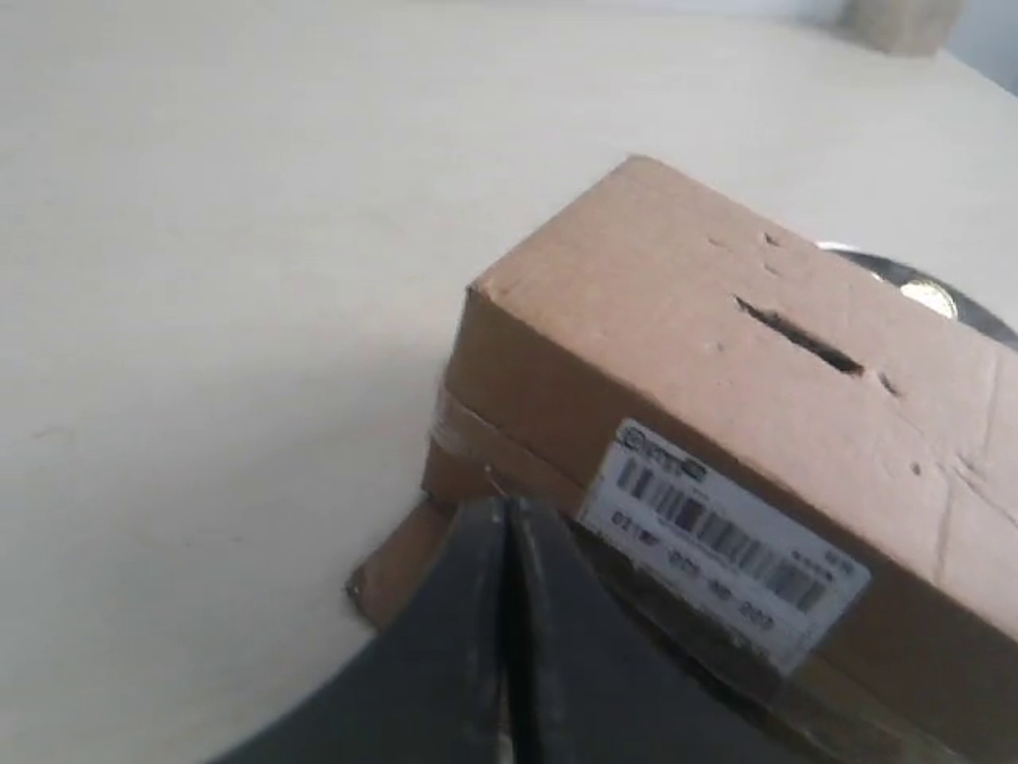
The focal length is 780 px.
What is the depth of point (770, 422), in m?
0.23
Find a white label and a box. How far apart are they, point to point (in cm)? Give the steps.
White label: pixel (743, 564), depth ≈ 22.7 cm
Box: pixel (769, 438), depth ≈ 22.4 cm
Gap across the image ≈ 3.7 cm
Depth gap = 22.7 − 22.4 = 0.3 cm
Straight-line distance = √(gap across the image² + depth gap²) = √(3.7² + 0.3²) = 3.7 cm
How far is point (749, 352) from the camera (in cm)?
25.0
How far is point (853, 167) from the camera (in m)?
0.64
